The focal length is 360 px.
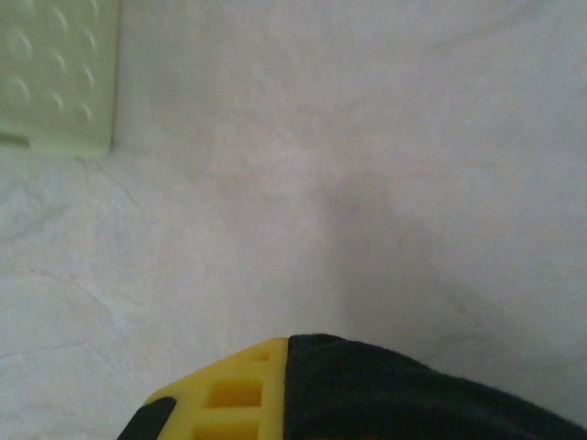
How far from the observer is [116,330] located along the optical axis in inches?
6.95

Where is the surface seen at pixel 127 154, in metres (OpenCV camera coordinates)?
(-0.076, -0.032, 0.170)

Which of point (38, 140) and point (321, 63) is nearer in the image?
point (38, 140)

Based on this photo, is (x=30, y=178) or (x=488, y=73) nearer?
(x=488, y=73)

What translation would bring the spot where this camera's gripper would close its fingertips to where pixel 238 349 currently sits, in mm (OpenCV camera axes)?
(-24, 24, 73)

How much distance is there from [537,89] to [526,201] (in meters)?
0.043

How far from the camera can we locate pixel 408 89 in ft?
0.477

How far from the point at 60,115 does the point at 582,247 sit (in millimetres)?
204

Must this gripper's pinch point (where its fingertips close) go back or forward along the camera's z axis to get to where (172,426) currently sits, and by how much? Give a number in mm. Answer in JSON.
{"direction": "back", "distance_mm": 38}

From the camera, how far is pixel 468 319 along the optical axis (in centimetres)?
14.6

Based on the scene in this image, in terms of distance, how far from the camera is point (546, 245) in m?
0.140

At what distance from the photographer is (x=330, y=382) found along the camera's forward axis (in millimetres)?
70

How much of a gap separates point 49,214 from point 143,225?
0.172 ft

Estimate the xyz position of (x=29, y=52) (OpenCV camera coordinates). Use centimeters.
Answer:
(-8.3, -5.4, 11.5)

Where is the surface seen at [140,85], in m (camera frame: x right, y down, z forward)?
(-0.068, -0.063, 0.166)

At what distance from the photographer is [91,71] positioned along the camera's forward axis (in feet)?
0.478

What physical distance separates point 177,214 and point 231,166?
0.034m

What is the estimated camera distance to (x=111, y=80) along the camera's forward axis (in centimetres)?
15.9

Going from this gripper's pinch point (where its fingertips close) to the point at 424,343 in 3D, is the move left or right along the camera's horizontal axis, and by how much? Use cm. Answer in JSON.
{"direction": "right", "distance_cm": 5.6}

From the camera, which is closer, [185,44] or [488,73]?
[488,73]

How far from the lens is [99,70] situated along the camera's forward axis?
151 mm

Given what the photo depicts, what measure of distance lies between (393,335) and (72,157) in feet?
0.563

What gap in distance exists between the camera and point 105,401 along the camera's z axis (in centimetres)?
18.0

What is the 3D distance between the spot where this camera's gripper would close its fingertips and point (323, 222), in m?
0.072

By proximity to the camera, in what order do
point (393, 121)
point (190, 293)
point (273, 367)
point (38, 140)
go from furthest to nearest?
point (190, 293)
point (393, 121)
point (38, 140)
point (273, 367)

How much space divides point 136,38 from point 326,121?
0.320ft

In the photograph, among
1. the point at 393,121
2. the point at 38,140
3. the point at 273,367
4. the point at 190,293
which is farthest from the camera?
the point at 190,293
